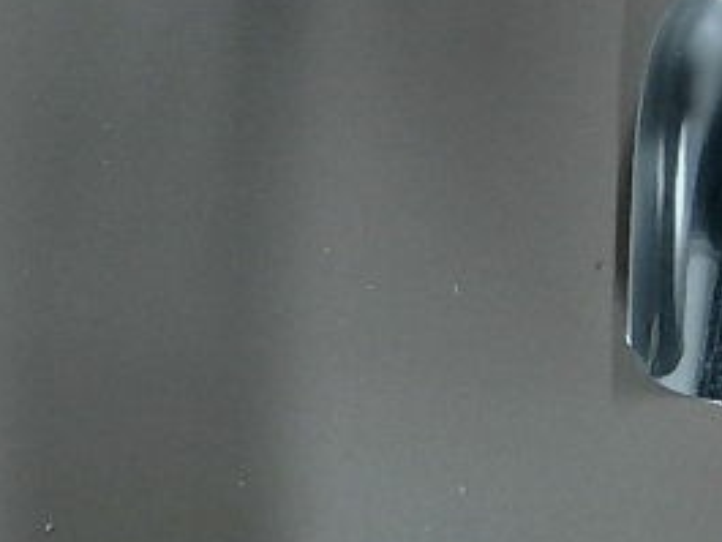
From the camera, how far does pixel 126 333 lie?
407mm

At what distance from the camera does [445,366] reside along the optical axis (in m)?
0.40

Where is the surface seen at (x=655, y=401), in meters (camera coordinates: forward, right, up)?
(0.402, 0.092, -0.041)

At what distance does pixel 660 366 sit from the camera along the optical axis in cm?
38.8

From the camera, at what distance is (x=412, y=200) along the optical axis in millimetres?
403

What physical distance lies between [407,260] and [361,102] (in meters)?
0.05

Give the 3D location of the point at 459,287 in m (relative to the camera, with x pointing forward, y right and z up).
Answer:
(0.403, 0.031, -0.005)

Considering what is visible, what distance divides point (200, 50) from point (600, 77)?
129 mm

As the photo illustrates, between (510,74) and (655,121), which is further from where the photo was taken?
(510,74)

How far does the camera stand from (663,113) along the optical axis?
37.0 centimetres

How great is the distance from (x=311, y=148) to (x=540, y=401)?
108mm

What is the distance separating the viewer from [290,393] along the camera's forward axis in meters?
0.41

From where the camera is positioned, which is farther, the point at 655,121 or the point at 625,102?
the point at 625,102

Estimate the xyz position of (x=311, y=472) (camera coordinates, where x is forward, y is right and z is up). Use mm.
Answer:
(406, -16, -64)

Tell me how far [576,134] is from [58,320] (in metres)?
0.18

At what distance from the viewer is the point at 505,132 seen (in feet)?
1.32

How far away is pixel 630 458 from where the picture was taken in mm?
402

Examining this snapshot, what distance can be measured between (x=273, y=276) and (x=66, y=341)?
0.07m

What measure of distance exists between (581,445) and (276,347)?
0.10m

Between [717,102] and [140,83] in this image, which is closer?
[717,102]

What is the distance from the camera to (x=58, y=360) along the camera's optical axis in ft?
1.34
